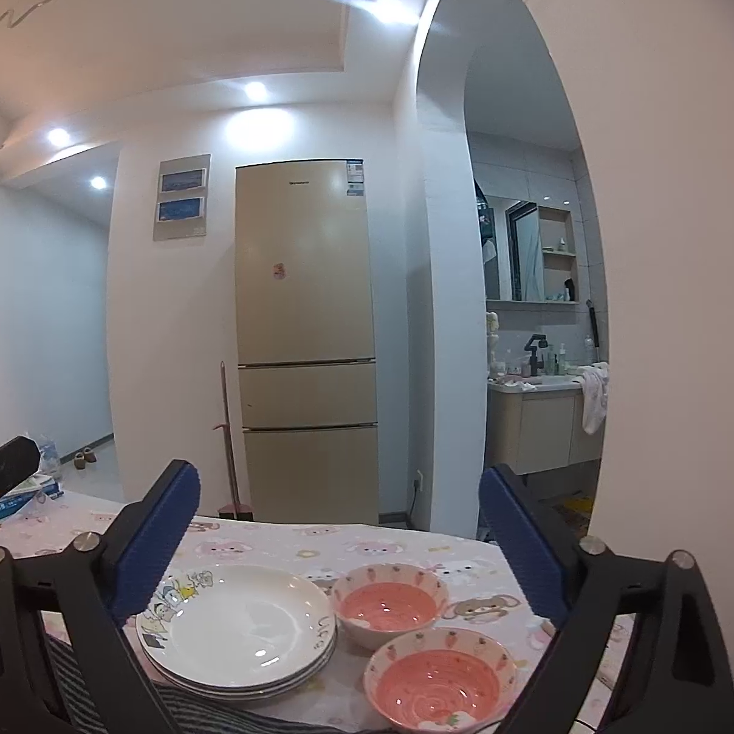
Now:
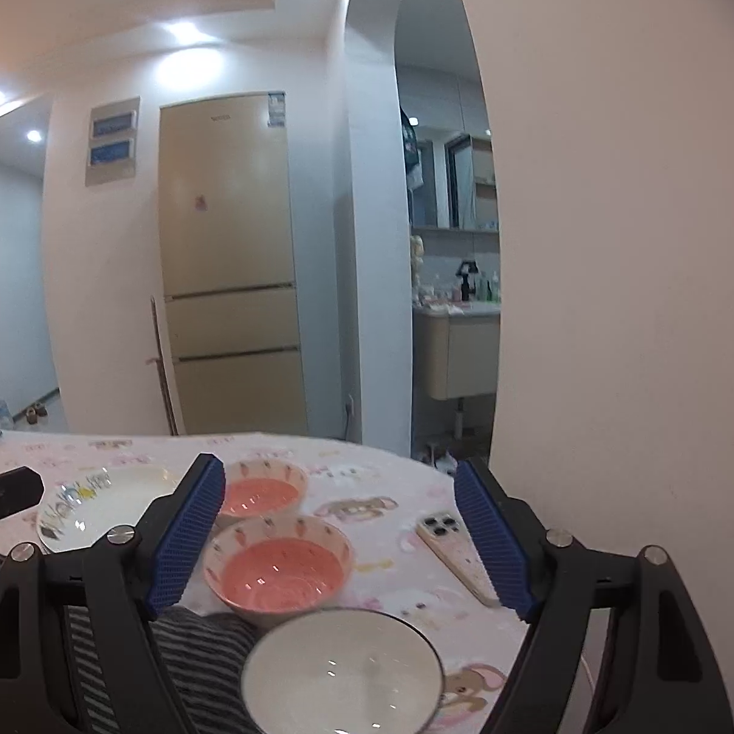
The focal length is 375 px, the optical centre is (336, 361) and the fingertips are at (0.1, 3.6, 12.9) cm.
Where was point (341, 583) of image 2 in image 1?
[496, 691]
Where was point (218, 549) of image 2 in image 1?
[373, 669]
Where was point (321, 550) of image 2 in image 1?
[471, 659]
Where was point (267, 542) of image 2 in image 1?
[414, 655]
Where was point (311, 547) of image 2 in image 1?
[459, 656]
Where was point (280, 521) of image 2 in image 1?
[430, 634]
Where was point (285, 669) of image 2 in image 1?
out of view
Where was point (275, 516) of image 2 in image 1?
[426, 630]
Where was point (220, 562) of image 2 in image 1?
[375, 681]
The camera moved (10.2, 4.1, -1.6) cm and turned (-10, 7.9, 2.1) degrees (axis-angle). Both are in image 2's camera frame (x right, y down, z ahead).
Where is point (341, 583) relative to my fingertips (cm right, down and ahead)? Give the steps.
Same point in image 1: (496, 691)
Lens distortion: too large to triangulate
Depth by eye ~ 25.2 cm
Right of the camera ~ 0.4 cm
Down from the camera ~ 17.2 cm
Offset = (right, down, depth) - fingertips = (0.4, 17.2, 25.2) - (0.1, 3.6, 12.9) = (0.3, 13.6, 12.3) cm
Is that point where the fingertips would close? no
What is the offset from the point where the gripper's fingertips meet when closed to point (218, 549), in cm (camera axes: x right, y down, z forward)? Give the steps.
Same point in image 1: (373, 669)
Lens distortion: too large to triangulate
Depth by eye ~ 26.8 cm
Right of the camera ~ -9.7 cm
Down from the camera ~ 15.5 cm
Offset = (right, down, depth) - fingertips = (-9.7, 15.5, 26.8) - (0.1, 3.6, 12.9) = (-9.8, 11.9, 13.9) cm
Is that point where the fingertips would close? no
